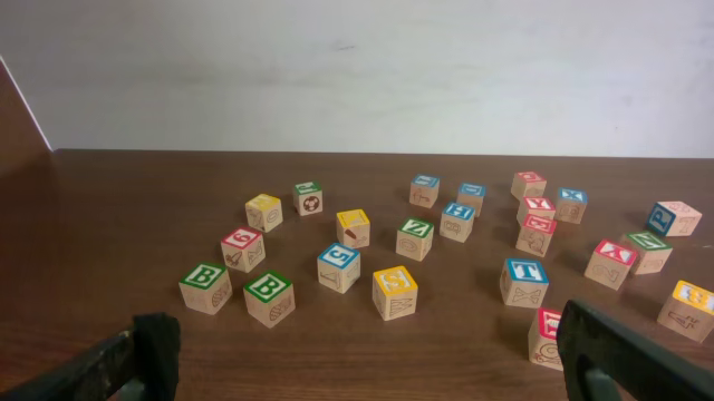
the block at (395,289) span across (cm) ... 4
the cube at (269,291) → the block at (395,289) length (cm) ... 10
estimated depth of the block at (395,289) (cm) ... 30
